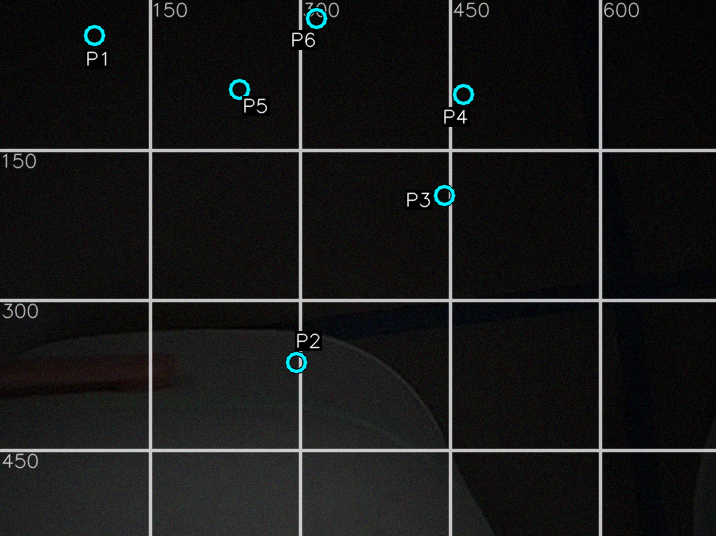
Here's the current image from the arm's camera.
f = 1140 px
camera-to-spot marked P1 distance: 0.428 m.
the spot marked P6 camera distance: 0.428 m.
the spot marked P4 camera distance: 0.432 m.
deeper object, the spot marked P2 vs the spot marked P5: The spot marked P5.
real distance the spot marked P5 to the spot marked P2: 0.127 m.
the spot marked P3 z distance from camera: 0.437 m.
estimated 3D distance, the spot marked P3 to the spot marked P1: 0.148 m.
